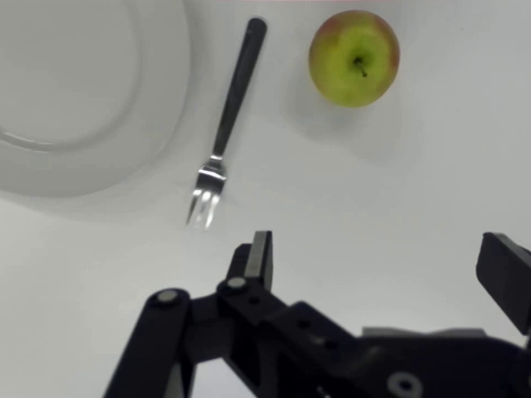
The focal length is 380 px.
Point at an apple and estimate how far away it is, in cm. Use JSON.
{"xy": [355, 50], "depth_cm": 25.9}
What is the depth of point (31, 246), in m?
0.374
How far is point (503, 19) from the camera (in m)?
0.315
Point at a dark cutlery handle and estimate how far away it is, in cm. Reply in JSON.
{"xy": [256, 28], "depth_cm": 30.9}
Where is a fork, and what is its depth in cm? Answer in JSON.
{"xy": [212, 172], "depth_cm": 35.1}
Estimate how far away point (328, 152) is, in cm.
35.0
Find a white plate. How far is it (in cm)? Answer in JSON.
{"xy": [69, 68], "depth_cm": 31.0}
